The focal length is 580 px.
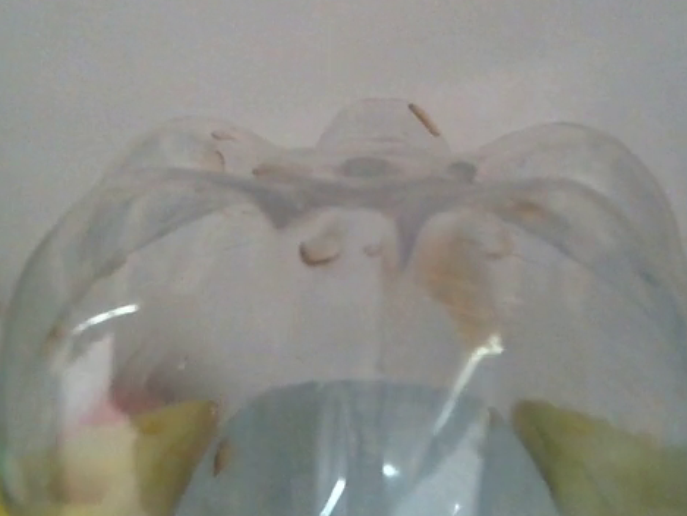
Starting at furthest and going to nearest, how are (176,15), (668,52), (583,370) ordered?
(176,15) → (668,52) → (583,370)

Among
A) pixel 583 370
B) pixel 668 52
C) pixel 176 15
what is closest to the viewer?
pixel 583 370

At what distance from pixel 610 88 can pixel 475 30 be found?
6.0cm

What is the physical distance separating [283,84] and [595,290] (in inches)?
6.07

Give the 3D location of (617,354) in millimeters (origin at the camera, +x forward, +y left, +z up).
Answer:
(170, -81, -28)

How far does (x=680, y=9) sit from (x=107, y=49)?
0.247 m

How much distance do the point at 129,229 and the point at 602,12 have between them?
19.9 centimetres

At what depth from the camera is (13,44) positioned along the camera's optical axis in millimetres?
271

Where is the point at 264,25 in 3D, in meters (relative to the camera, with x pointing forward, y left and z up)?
(0.248, 0.035, 0.102)

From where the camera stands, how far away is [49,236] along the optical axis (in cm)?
27.7

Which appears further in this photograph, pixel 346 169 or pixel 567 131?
pixel 567 131

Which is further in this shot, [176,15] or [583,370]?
[176,15]

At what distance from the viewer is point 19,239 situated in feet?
0.915

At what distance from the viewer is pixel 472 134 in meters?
0.237

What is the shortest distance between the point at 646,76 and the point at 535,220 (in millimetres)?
100

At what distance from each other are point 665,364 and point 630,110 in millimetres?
107

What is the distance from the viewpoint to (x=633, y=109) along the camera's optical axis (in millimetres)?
224

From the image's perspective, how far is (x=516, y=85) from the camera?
23.2 centimetres

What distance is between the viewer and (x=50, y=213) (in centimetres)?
27.5

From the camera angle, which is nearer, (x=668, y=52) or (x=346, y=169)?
(x=346, y=169)

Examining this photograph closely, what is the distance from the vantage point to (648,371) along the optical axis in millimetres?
170

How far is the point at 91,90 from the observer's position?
10.45 inches

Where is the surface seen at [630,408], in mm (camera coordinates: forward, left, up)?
(168, -84, -44)
